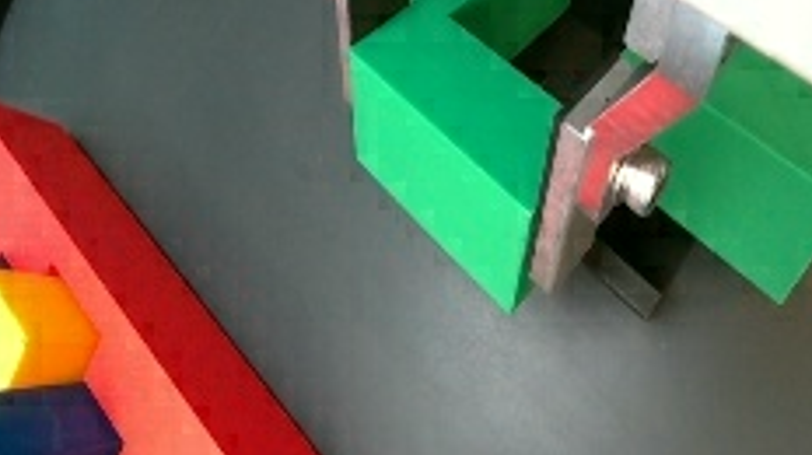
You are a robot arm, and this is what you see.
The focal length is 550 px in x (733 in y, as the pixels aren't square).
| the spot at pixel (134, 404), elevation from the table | 0.053 m |
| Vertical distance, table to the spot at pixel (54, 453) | 0.079 m |
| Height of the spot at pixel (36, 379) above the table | 0.072 m |
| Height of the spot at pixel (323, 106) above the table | 0.000 m |
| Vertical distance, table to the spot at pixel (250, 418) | 0.026 m |
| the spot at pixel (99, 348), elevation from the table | 0.053 m |
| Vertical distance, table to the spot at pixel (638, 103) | 0.109 m |
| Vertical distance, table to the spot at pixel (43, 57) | 0.000 m |
